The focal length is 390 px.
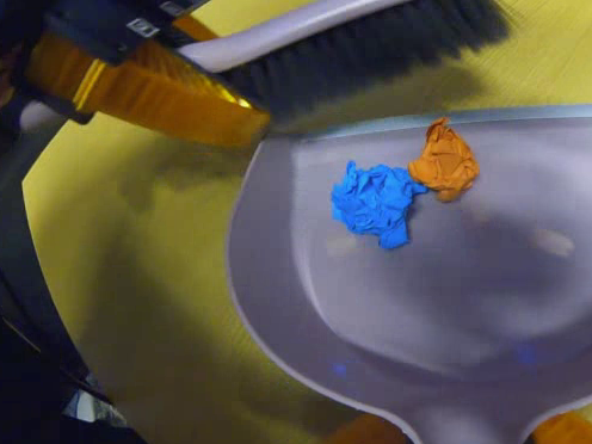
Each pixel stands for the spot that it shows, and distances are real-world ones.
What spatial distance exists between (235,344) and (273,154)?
10.3cm

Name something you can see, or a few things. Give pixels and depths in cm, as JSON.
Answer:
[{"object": "orange paper wad", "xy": [446, 160], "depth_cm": 14.6}, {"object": "lilac dustpan", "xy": [520, 266], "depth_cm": 12.5}, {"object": "blue paper wad", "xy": [375, 202], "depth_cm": 16.1}]

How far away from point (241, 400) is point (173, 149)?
20.0cm

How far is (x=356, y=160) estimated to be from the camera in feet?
0.578

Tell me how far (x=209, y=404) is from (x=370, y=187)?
0.461 feet

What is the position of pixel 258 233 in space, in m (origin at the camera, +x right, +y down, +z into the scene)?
(-0.017, 0.006, 0.171)

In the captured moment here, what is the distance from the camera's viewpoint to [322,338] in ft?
0.483

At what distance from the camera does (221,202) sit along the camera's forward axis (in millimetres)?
223

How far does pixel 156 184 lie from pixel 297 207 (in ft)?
0.437

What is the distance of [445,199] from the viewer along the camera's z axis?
0.147 m

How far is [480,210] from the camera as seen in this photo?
14.1 centimetres

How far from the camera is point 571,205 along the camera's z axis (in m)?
0.121

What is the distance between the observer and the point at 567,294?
0.111 m

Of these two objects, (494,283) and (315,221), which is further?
(315,221)

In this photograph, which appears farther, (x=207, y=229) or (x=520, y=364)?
(x=207, y=229)

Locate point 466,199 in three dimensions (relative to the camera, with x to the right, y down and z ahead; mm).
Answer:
(69, -11, 145)

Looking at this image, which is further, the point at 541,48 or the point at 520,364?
the point at 541,48

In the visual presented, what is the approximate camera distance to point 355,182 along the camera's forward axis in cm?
16.8
